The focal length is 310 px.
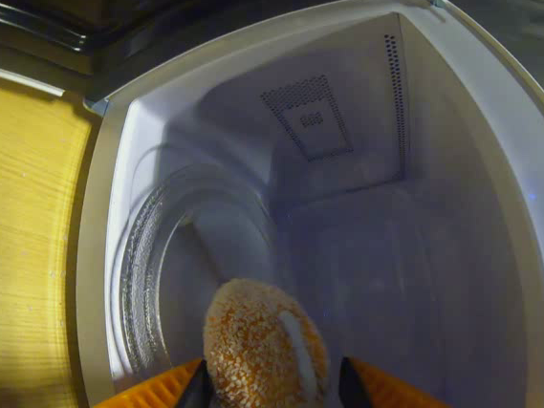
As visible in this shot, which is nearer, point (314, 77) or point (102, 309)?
point (102, 309)

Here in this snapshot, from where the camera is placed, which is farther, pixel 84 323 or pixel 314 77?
pixel 314 77

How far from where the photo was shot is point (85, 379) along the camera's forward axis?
113 mm

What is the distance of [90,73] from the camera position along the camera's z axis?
14.9cm

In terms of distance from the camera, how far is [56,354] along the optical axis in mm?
119

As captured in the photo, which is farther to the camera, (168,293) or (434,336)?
(434,336)

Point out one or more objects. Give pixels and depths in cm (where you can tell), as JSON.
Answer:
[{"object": "crumbed round food", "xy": [263, 356], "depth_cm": 11.4}, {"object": "glass turntable", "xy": [172, 261]}]

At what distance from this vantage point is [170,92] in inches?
6.90

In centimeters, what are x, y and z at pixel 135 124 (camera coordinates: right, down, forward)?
(-8.4, -5.8, 17.1)

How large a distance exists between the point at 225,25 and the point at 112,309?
181mm

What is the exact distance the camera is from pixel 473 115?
0.099 m

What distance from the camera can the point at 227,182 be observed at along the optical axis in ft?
0.823

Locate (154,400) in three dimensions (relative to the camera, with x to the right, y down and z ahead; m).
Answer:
(-0.047, 0.085, 0.088)

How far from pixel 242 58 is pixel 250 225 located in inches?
6.36

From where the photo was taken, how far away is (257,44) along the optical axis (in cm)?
15.1

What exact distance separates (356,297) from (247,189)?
8.95 inches

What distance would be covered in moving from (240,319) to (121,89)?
178mm

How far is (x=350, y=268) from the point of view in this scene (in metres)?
0.388
